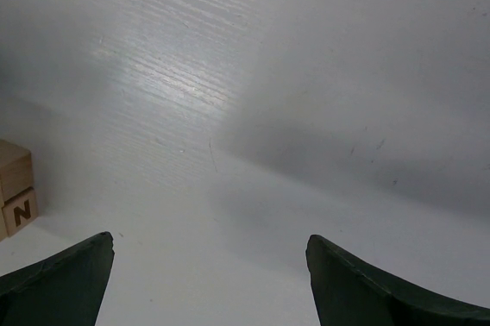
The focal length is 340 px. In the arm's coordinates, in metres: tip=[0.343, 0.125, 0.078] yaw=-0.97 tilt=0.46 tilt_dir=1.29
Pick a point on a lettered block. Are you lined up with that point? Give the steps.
Lettered block: at (2, 155)
Going straight down, the gripper lands at: (246, 178)
Gap right in the picture: about -0.169 m
Gap up in the picture: about 0.001 m
Picture right, in the arm's axes = (cos(yaw), sin(yaw)) = (cos(-0.97), sin(-0.97)) = (0.565, -0.825)
Picture up, in the arm's axes = (-sin(yaw), cos(yaw)) = (0.825, 0.565)
Move = gap right * picture right + gap up * picture up = -0.169 * (0.565, -0.825) + 0.001 * (0.825, 0.565) = (-0.095, 0.140) m
New position = tip + move = (0.343, 0.125) + (-0.095, 0.140) = (0.248, 0.265) m
Distance to move = sqrt((-0.095)^2 + 0.140^2) = 0.169 m
Lined up (within 0.02 m)? 0.169 >= 0.02, so no
